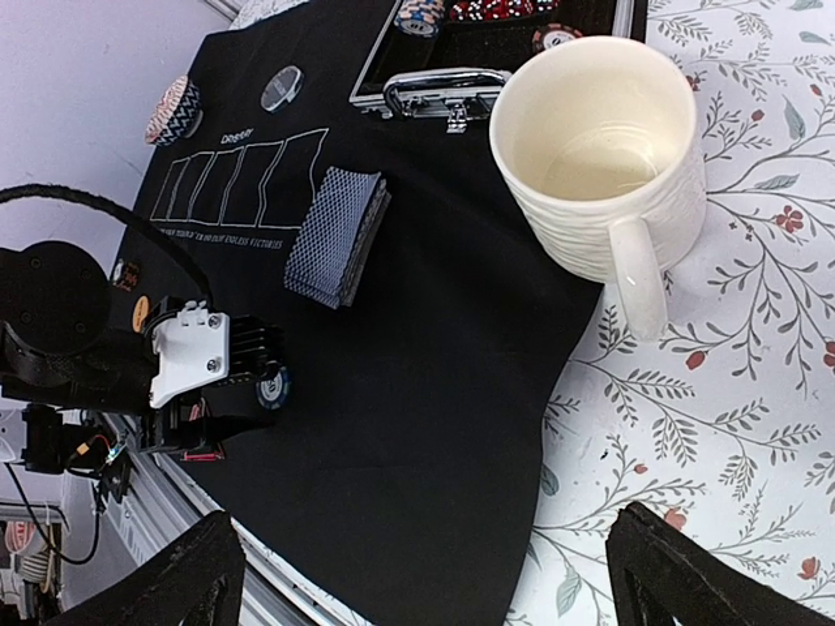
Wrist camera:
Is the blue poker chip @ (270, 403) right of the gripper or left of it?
left

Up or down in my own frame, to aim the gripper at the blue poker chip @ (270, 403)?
down

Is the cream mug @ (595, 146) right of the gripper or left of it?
right

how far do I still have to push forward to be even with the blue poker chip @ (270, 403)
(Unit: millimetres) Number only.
205

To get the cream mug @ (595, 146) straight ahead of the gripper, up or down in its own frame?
up

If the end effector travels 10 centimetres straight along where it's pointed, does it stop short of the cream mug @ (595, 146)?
Yes

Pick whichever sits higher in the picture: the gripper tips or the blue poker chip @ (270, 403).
The blue poker chip @ (270, 403)

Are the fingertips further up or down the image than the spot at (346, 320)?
Down

